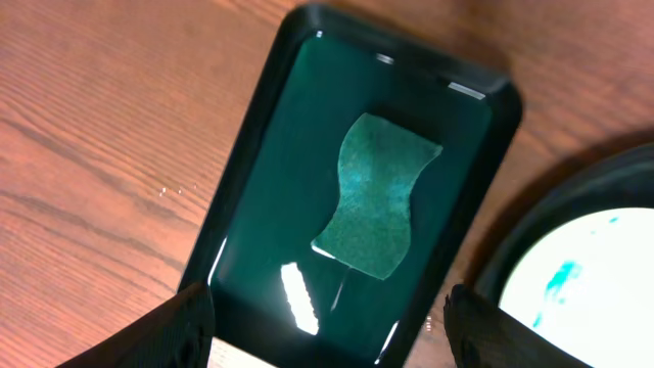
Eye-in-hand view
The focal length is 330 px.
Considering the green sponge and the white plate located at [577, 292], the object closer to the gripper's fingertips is the green sponge.
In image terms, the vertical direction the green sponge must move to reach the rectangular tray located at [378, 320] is down.
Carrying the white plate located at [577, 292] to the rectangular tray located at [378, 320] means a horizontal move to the left in the frame.
